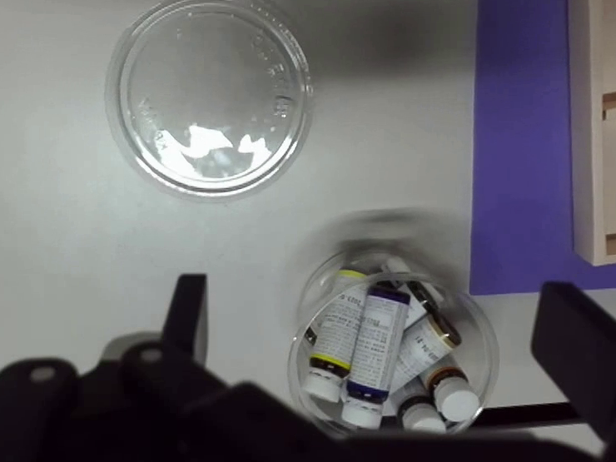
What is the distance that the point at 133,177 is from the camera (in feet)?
1.22

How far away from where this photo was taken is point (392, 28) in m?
0.36

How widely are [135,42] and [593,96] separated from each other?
10.21 inches

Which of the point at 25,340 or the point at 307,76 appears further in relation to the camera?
the point at 25,340

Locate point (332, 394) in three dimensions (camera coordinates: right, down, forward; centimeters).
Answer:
(1.3, 9.2, 34.5)

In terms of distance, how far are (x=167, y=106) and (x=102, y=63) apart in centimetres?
4.5

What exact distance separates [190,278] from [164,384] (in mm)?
48

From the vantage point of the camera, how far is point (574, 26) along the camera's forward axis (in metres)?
0.36

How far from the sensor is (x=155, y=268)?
392 mm

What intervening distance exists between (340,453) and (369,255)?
1.047 feet

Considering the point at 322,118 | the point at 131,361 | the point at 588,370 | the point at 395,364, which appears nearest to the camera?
the point at 131,361

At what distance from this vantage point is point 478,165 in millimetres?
387

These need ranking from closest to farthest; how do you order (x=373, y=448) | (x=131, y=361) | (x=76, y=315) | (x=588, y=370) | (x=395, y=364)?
(x=373, y=448) < (x=131, y=361) < (x=588, y=370) < (x=395, y=364) < (x=76, y=315)

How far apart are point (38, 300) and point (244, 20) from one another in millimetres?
223

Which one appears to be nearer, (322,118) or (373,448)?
(373,448)

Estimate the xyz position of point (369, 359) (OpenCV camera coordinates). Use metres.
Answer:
(0.033, 0.071, 0.342)

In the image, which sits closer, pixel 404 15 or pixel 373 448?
pixel 373 448

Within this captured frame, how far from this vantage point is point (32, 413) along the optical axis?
94mm

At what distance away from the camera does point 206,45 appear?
35.2cm

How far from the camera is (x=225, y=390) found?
97mm

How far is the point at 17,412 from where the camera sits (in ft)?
0.31

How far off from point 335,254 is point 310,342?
0.06m

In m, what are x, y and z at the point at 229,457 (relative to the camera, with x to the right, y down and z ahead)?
(-0.011, 0.032, 0.087)
